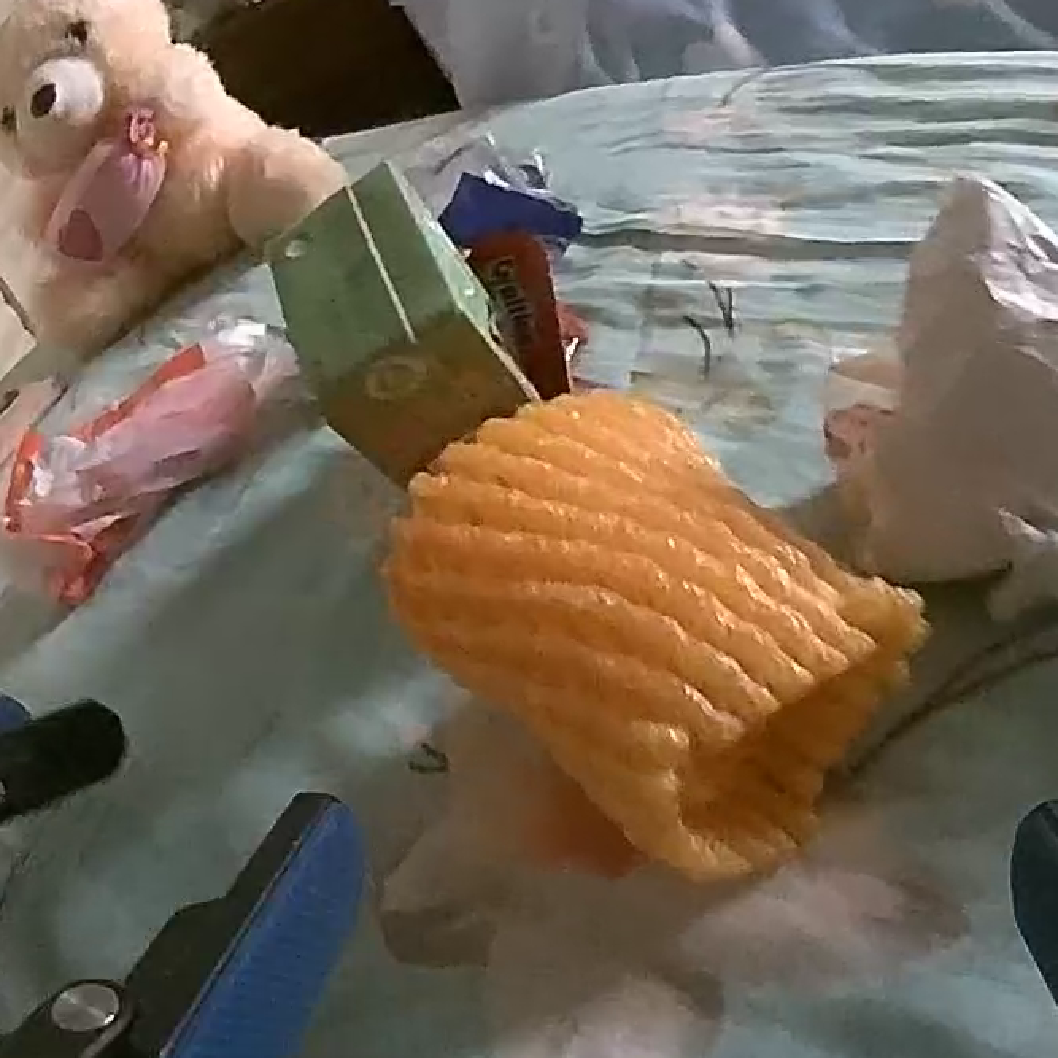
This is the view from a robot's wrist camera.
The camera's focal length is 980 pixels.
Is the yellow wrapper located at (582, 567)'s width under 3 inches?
yes
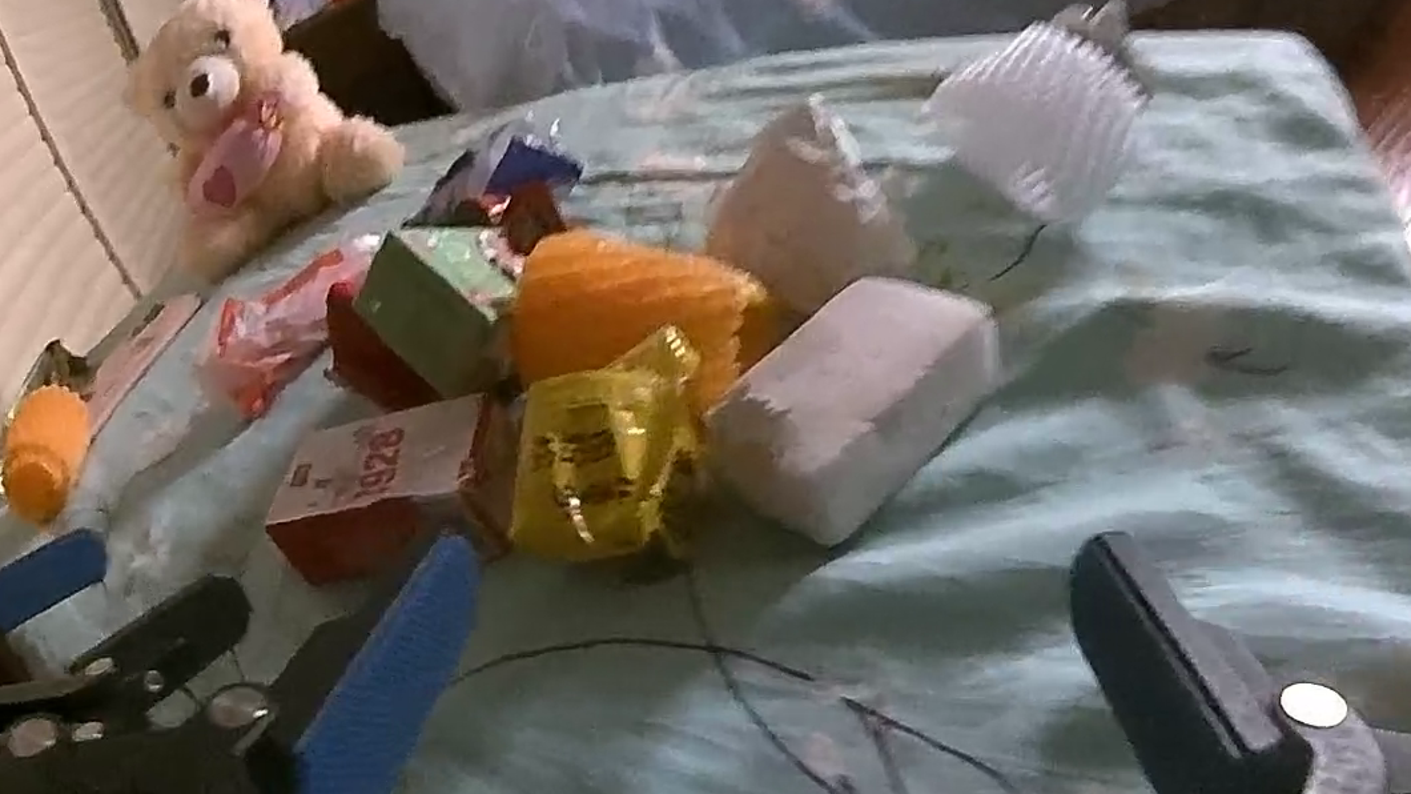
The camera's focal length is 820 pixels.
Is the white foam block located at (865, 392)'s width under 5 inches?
yes
